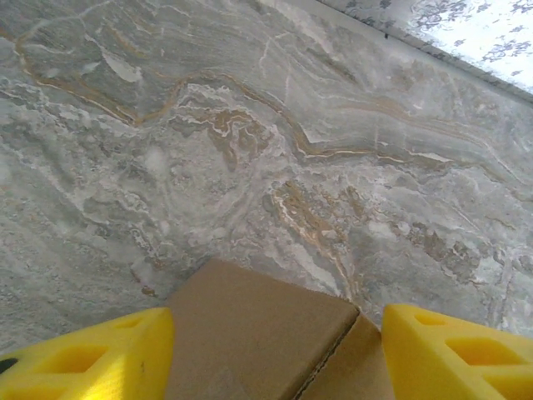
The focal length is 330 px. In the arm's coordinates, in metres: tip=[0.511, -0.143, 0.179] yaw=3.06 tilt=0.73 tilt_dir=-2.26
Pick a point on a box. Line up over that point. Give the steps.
Box: at (326, 352)
Where the gripper would land: (175, 276)
Offset right in the picture: about 0.018 m
Offset up in the picture: about -0.010 m
Picture right, in the arm's axes = (cos(yaw), sin(yaw)) = (cos(3.06), sin(3.06)) = (-0.997, 0.082)
Picture up, in the arm's axes = (-sin(yaw), cos(yaw)) = (-0.082, -0.997)
Move = offset right * picture right + offset up * picture up = 0.018 * (-0.997, 0.082) + (-0.010) * (-0.082, -0.997) = (-0.017, 0.011) m
Target = tip + move = (0.511, -0.143) + (-0.017, 0.011) = (0.494, -0.132) m
Distance to move = sqrt((-0.017)^2 + 0.011^2) = 0.02025 m
Lined up before moving (within 0.02 m)? 0.02025 >= 0.02, so no
